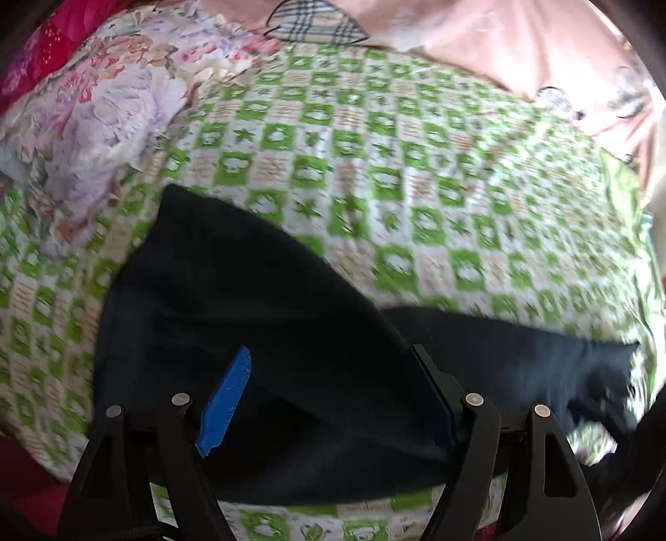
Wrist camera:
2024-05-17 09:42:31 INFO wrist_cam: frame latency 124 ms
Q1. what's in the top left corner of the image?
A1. Bunched-up fabric with a floral print, next to some red or pink fabric.

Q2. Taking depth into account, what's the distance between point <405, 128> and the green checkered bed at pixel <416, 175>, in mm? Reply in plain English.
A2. Around 77 mm, point to point.

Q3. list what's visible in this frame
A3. A dark garment or cloth, a green and white patterned sheet, floral and pink fabrics, some red fabric, and black gripper parts with a blue strip.

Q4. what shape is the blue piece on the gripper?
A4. It's a narrow, elongated strip.

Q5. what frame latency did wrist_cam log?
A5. 124 ms

